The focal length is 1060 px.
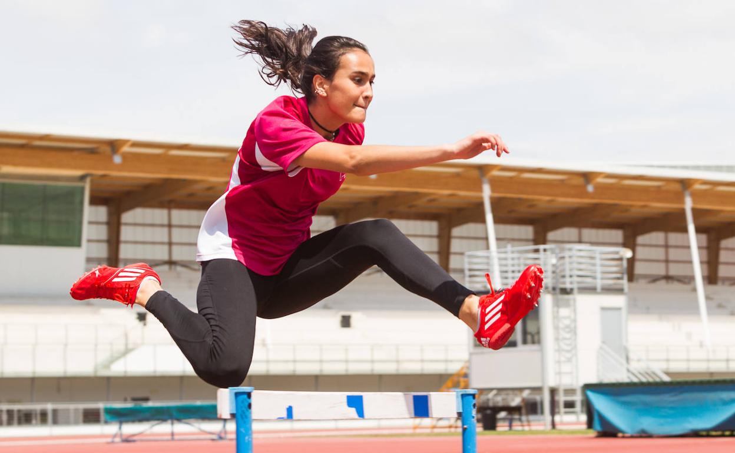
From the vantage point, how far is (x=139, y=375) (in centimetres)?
2969

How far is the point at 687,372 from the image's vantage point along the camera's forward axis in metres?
35.6

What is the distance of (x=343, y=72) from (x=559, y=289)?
23.1 metres

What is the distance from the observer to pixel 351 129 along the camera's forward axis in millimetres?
4703

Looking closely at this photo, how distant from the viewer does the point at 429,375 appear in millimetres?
34406

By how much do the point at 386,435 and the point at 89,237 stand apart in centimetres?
2038

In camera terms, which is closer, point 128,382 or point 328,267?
point 328,267

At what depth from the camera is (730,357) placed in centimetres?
3584

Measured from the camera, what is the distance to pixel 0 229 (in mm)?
34250

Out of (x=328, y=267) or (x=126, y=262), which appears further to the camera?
(x=126, y=262)

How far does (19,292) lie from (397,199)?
564 inches

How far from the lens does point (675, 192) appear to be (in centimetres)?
3891

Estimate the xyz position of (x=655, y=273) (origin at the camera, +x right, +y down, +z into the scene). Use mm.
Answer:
(13306, 2193, 48844)

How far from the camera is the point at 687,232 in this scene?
50500 mm

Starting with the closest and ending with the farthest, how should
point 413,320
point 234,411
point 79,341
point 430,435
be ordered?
point 234,411 < point 430,435 < point 79,341 < point 413,320

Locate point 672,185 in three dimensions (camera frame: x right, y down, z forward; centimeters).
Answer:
(1087, -148, 3766)

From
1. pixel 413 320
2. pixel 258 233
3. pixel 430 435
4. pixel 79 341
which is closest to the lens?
pixel 258 233

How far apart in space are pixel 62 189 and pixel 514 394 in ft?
53.2

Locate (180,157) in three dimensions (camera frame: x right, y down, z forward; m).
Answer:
(-5.77, -2.14, 32.59)

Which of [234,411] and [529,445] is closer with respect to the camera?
[234,411]

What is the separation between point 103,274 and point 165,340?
27665 mm

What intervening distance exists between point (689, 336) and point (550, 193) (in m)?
7.49

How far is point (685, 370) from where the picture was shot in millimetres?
34812
